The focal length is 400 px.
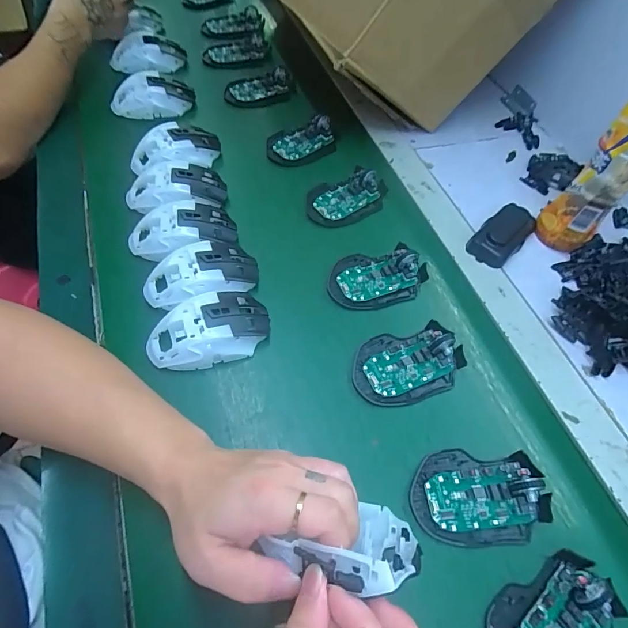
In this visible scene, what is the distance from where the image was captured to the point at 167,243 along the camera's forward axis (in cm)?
43.1

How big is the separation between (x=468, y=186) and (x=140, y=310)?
1.504 ft

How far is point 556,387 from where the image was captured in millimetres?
408

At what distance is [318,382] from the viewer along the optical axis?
15.36 inches

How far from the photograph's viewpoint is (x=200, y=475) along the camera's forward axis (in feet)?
0.884

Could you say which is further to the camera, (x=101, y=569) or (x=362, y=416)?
(x=362, y=416)

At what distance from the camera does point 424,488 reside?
1.113ft

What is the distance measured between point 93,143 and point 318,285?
1.252 ft

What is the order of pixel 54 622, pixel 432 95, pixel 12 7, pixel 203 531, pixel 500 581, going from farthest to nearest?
pixel 12 7 → pixel 432 95 → pixel 500 581 → pixel 54 622 → pixel 203 531

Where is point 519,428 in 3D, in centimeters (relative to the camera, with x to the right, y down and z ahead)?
(19.9, 11.1, 38.5)

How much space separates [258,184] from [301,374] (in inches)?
11.03

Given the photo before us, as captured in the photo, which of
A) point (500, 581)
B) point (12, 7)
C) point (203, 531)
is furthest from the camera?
point (12, 7)

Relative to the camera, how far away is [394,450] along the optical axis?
362 millimetres

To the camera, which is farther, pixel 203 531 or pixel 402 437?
pixel 402 437

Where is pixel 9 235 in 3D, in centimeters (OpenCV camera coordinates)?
(-49.1, -12.6, 64.0)

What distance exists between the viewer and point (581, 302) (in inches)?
17.38

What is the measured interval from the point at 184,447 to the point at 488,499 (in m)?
0.255

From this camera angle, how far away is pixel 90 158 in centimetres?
53.2

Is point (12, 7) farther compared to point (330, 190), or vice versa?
point (12, 7)

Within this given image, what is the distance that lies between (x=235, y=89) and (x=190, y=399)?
0.503 metres

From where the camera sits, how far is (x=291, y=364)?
0.400 metres

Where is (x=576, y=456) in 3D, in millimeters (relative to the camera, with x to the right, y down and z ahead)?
(249, 135, 376)

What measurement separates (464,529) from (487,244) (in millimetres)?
320
